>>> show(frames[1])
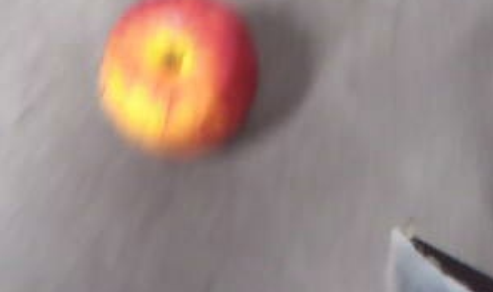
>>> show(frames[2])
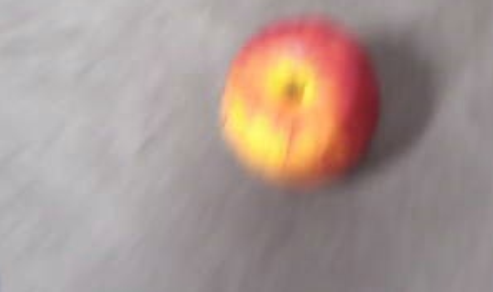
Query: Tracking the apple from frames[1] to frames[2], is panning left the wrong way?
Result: yes
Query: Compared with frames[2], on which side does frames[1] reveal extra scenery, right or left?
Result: right
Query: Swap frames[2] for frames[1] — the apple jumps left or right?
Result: left
